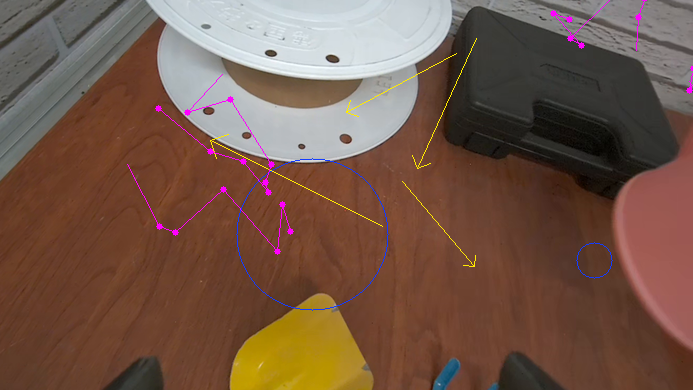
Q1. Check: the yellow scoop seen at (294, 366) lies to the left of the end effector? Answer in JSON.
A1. {"estimate": true}

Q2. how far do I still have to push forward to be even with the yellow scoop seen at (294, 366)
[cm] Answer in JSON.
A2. {"estimate_cm": 9.4}

